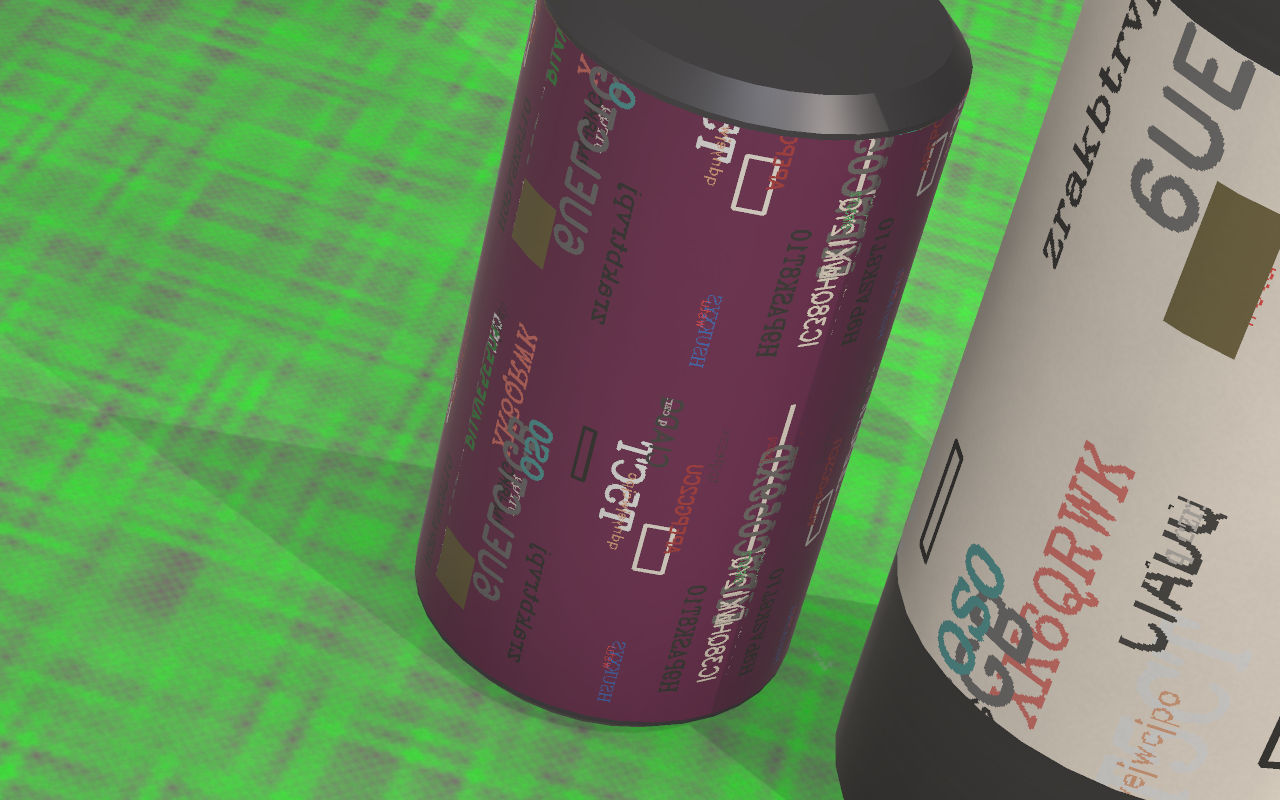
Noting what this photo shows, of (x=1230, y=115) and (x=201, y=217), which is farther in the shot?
(x=201, y=217)

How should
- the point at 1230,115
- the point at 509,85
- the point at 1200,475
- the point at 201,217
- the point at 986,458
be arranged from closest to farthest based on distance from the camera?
the point at 1230,115
the point at 1200,475
the point at 986,458
the point at 201,217
the point at 509,85

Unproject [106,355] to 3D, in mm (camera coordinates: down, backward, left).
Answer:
(-8, -517, 98)

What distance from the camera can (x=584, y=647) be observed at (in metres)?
0.450

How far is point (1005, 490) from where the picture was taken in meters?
0.411

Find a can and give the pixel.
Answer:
(678, 339)

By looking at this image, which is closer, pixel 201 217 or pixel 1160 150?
pixel 1160 150

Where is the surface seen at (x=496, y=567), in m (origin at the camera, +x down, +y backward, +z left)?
(0.027, -0.450, 0.023)

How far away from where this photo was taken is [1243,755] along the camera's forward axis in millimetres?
409

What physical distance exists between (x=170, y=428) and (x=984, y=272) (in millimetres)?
192

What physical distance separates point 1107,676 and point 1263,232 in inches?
2.98

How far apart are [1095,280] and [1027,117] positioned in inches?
11.39

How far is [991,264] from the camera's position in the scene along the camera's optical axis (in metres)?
0.611

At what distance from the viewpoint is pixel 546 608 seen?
0.448 meters

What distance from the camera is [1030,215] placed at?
40.4 cm

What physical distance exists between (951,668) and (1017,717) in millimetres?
14

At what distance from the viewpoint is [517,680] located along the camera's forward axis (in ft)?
1.501

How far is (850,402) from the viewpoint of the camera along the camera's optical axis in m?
0.438
